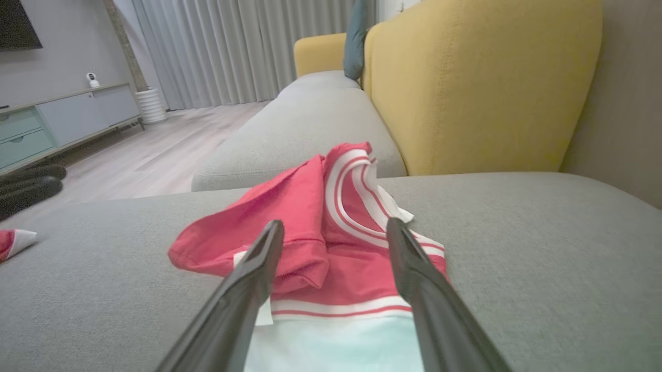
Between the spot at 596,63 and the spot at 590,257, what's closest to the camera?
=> the spot at 590,257
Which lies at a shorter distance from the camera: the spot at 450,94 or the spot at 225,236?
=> the spot at 225,236
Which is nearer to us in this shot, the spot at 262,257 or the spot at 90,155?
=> the spot at 262,257
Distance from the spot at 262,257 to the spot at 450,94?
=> approximately 51 centimeters
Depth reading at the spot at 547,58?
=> approximately 42 centimeters
